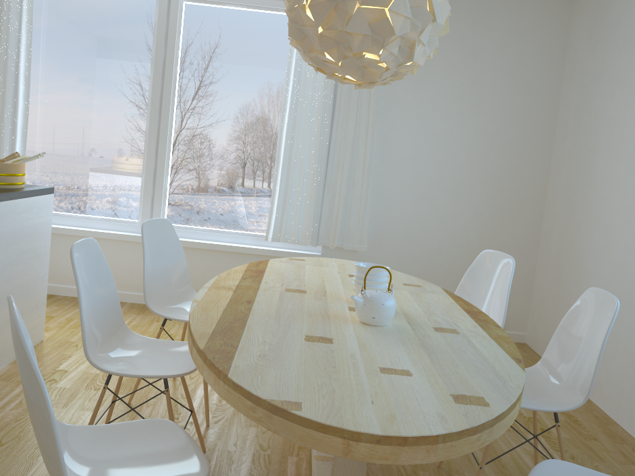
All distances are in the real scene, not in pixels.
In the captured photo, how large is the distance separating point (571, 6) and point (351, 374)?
13.1 feet

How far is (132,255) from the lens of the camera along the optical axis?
184 inches

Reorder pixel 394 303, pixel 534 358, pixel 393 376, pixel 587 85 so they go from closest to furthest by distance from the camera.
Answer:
pixel 393 376 → pixel 394 303 → pixel 587 85 → pixel 534 358

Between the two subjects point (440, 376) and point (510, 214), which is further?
point (510, 214)

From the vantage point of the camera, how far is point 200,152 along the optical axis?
15.3 ft

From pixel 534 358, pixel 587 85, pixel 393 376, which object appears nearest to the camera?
pixel 393 376

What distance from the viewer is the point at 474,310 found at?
2.57 metres

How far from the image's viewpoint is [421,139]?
4596mm

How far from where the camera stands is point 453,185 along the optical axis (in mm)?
4647

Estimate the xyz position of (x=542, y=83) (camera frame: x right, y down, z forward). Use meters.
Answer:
(1.73, -1.19, 4.55)

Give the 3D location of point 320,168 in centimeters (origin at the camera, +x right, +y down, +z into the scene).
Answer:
(2, -53, 451)

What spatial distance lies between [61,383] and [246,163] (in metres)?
2.21

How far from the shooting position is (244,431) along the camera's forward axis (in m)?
2.83

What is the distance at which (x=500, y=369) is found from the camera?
6.02 feet

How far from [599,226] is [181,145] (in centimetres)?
305

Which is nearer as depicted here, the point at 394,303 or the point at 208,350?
the point at 208,350

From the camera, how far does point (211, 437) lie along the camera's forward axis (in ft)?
8.96

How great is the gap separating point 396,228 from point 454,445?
11.0ft

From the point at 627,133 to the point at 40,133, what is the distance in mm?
4170

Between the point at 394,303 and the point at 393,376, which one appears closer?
the point at 393,376

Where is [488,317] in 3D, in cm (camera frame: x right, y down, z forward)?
(70, 33, 247)

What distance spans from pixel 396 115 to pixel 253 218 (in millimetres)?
1380

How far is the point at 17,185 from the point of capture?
3.30 m
